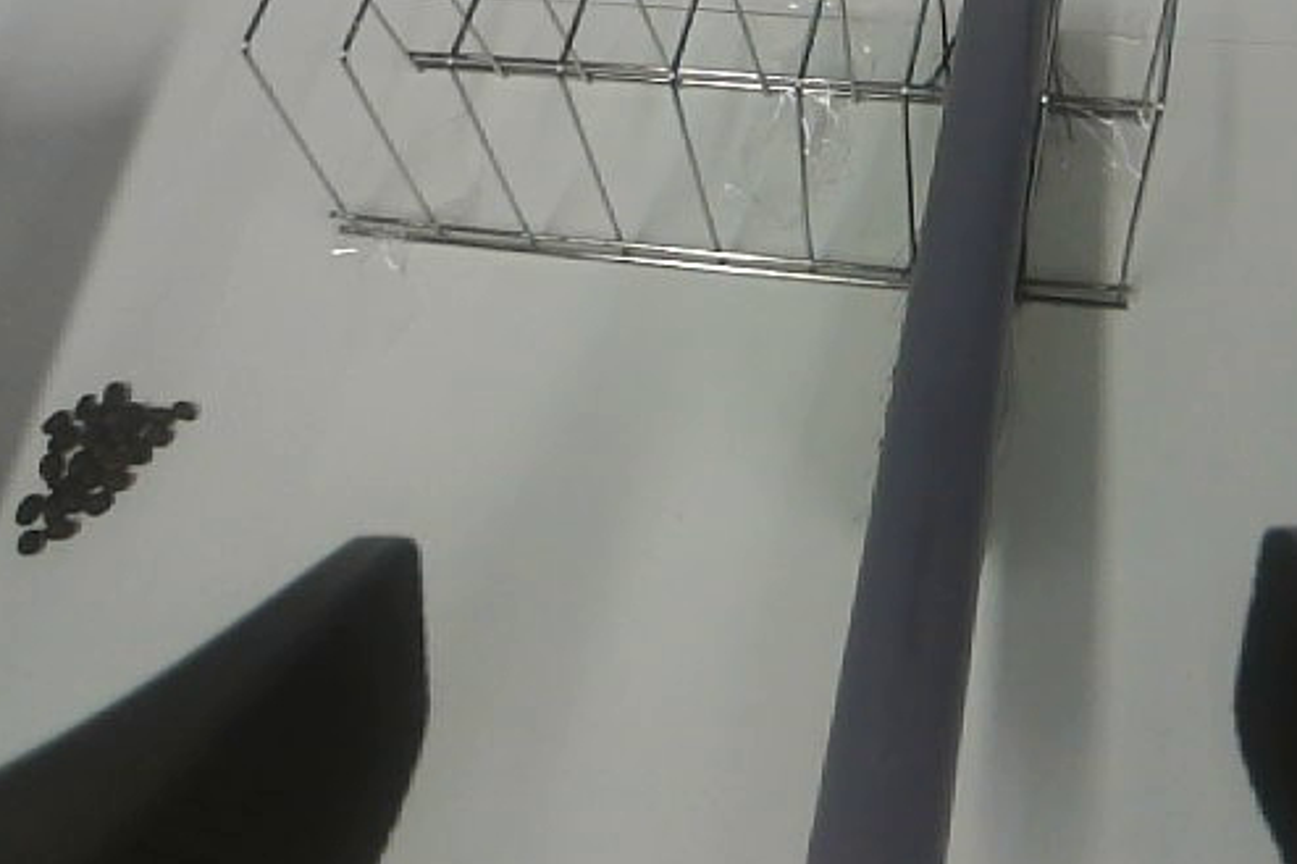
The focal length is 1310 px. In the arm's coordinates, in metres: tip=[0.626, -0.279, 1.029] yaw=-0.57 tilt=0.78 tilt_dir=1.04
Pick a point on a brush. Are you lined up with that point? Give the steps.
Brush: pixel (962, 279)
Spot straight below the gripper: (845, 769)
Gap right in the picture ≈ 0.034 m
Gap up in the picture ≈ 0.127 m
Picture right, in the arm's axes = (cos(yaw), sin(yaw)) = (cos(-0.57), sin(-0.57)) = (0.842, -0.540)
Picture up, in the arm's axes = (-sin(yaw), cos(yaw)) = (0.540, 0.842)
Move = gap right × picture right + gap up × picture up = 0.034 × (0.842, -0.540) + 0.127 × (0.540, 0.842) = (0.097, 0.089) m
New position = tip + move = (0.626, -0.279) + (0.097, 0.089) = (0.723, -0.190) m
Length of the move = √(0.097² + 0.089²) = 0.132 m
Lined up (within 0.02 m)? 0.132 ≥ 0.02, so no
